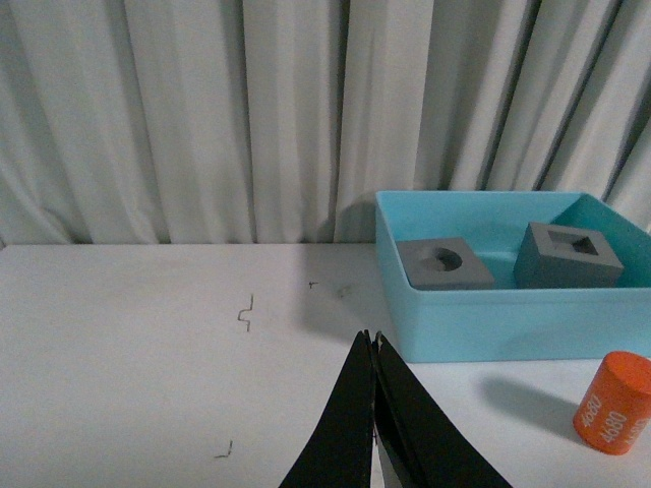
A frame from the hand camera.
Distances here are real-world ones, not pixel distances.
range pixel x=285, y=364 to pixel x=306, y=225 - 255 millimeters
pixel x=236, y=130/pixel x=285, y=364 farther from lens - pixel x=236, y=130
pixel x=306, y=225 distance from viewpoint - 634 millimeters
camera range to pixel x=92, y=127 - 518 millimeters
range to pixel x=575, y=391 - 406 millimeters
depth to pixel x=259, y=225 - 626 millimeters
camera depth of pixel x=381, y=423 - 80 millimeters
